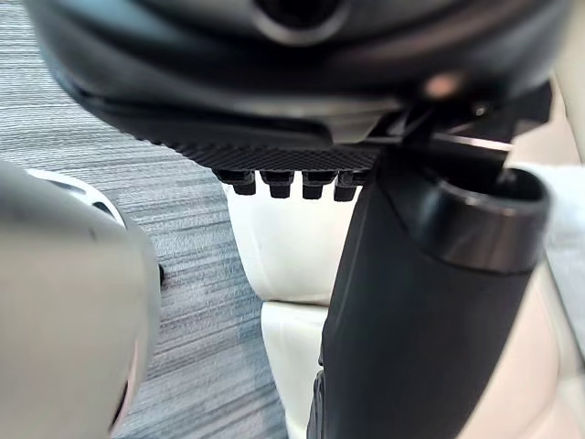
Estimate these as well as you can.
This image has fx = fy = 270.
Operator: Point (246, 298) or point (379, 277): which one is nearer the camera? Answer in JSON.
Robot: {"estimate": "point (379, 277)"}
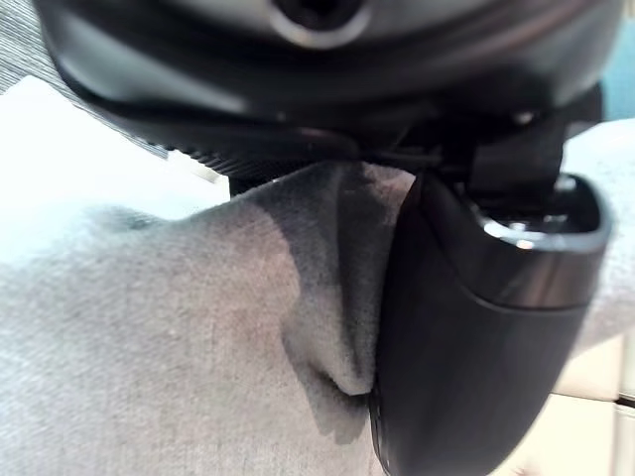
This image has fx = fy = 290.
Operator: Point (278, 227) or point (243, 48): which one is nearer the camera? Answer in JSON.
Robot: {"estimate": "point (243, 48)"}
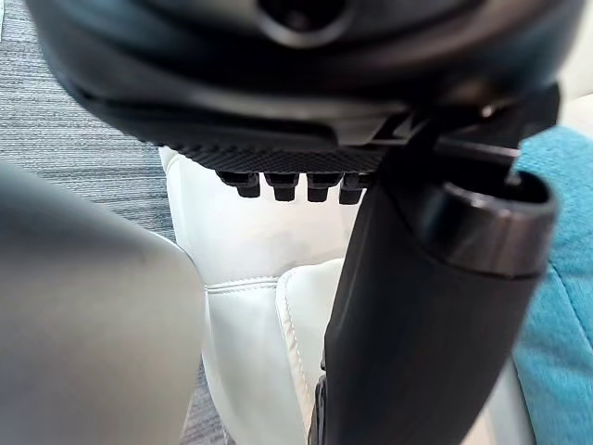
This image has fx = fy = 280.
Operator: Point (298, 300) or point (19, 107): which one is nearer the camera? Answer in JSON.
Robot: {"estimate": "point (298, 300)"}
